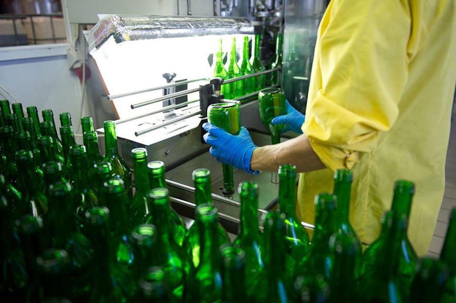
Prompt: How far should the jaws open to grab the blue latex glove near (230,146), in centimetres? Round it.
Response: about 10 cm

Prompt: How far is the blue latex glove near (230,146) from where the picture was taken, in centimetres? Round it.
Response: about 115 cm

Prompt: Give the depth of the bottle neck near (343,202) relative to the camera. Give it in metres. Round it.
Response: about 0.84 m

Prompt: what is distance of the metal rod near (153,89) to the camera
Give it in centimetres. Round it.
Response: about 134 cm

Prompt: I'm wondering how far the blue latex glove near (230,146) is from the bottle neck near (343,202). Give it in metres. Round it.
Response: about 0.38 m

